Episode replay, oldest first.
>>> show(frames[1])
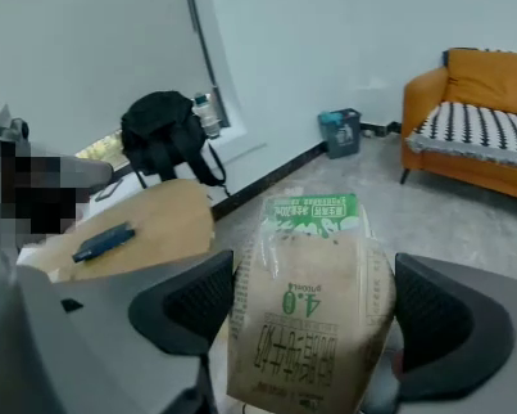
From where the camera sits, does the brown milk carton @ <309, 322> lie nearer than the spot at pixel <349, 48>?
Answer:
yes
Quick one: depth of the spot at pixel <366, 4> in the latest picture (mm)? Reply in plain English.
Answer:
From the lens, the spot at pixel <366, 4> in the latest picture is about 705 mm away.
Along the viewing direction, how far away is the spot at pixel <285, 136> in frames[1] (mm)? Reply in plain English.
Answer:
The camera sees the spot at pixel <285, 136> in frames[1] at a depth of 1077 mm.
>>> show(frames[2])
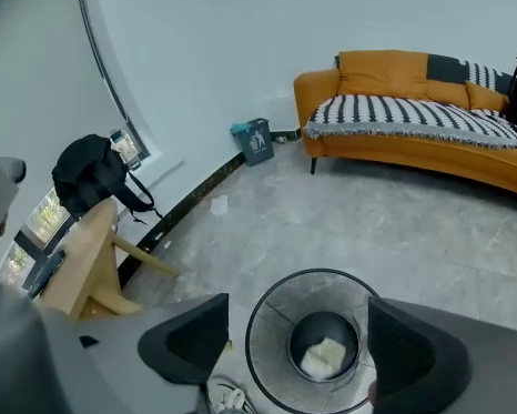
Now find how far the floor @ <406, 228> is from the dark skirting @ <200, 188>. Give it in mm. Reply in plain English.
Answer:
The direct distance between the dark skirting @ <200, 188> and the floor @ <406, 228> works out to 1161 mm.
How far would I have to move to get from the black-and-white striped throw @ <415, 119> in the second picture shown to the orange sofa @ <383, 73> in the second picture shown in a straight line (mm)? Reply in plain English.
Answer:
Going straight from the black-and-white striped throw @ <415, 119> in the second picture shown to the orange sofa @ <383, 73> in the second picture shown covers 439 mm.
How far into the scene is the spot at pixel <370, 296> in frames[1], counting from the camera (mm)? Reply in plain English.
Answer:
Seen from the camera, the spot at pixel <370, 296> in frames[1] lies at a depth of 68 mm.
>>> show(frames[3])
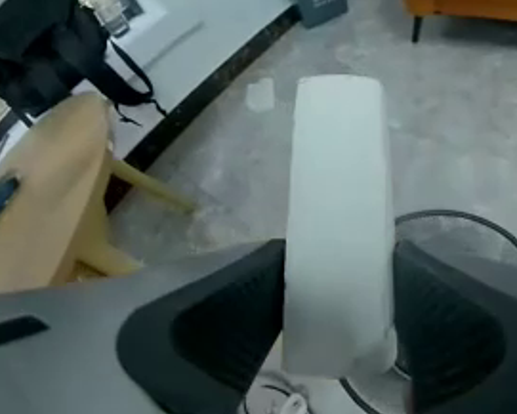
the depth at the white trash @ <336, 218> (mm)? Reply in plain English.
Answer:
In camera coordinates, the white trash @ <336, 218> has a depth of 96 mm.
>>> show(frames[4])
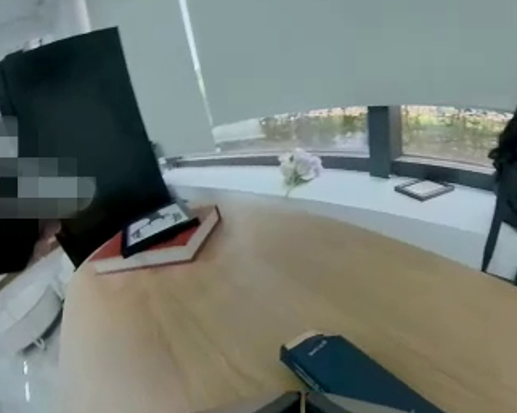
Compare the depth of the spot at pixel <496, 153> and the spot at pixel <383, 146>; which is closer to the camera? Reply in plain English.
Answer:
Between the spot at pixel <496, 153> and the spot at pixel <383, 146>, the one that comes first in depth is the spot at pixel <496, 153>.
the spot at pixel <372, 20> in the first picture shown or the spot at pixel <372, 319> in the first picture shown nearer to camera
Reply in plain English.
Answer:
For the spot at pixel <372, 20> in the first picture shown versus the spot at pixel <372, 319> in the first picture shown, closer to the camera is the spot at pixel <372, 319> in the first picture shown.
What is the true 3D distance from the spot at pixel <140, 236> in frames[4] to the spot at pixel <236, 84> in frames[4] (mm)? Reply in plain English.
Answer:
In the real scene, the spot at pixel <140, 236> in frames[4] and the spot at pixel <236, 84> in frames[4] are separated by 821 mm, point to point.
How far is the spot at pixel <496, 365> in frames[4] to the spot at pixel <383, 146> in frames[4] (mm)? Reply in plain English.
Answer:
The distance separating the spot at pixel <496, 365> in frames[4] and the spot at pixel <383, 146> in frames[4] is roughly 715 mm.
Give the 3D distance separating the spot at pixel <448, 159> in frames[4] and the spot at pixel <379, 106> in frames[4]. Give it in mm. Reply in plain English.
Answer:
Going straight from the spot at pixel <448, 159> in frames[4] to the spot at pixel <379, 106> in frames[4] covers 283 mm.
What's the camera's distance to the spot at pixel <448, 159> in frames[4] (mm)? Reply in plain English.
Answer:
The camera is separated from the spot at pixel <448, 159> in frames[4] by 662 mm.
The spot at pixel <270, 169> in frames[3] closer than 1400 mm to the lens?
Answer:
yes
